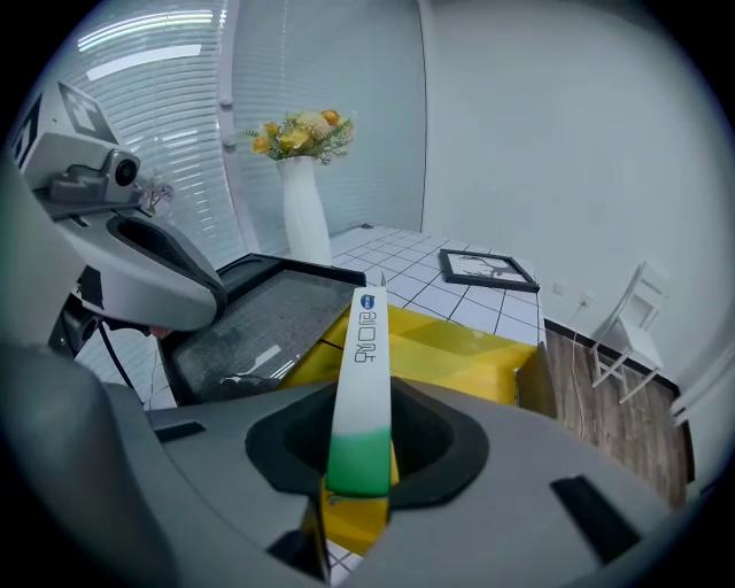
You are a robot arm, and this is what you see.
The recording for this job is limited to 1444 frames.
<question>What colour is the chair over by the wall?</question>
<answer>White</answer>
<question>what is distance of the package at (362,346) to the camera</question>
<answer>9.5 centimetres</answer>
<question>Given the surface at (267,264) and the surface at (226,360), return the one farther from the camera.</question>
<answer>The surface at (267,264)</answer>
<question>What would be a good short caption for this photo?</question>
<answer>Robot gripper holding a slim box above a table</answer>
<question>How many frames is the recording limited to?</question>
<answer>1444 frames</answer>
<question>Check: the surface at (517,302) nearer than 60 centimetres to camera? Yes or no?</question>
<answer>Yes</answer>
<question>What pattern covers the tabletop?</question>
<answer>It has a grid of white squares separated by dark lines.</answer>
